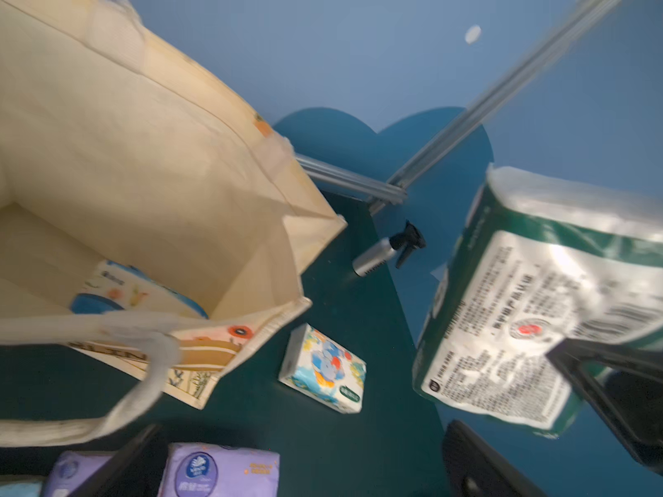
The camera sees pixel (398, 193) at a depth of 29.5 inches.
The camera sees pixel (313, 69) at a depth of 19.3 inches.
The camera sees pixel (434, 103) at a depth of 24.6 inches.
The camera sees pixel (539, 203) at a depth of 5.1 inches.
